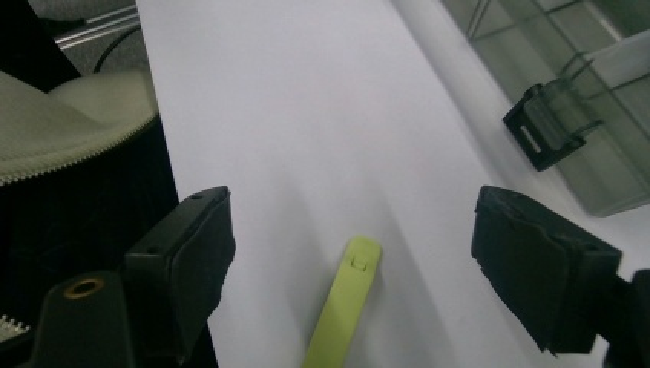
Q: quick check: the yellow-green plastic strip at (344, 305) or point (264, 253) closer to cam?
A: The yellow-green plastic strip at (344, 305).
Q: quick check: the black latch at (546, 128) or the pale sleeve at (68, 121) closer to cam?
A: The black latch.
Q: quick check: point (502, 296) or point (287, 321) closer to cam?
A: Point (502, 296).
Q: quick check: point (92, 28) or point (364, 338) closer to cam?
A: Point (364, 338).
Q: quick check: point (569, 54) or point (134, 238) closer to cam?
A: Point (569, 54).
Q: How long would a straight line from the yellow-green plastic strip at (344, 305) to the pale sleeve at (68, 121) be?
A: Roughly 7.7 inches.
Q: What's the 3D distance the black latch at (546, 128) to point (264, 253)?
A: Roughly 4.6 inches.
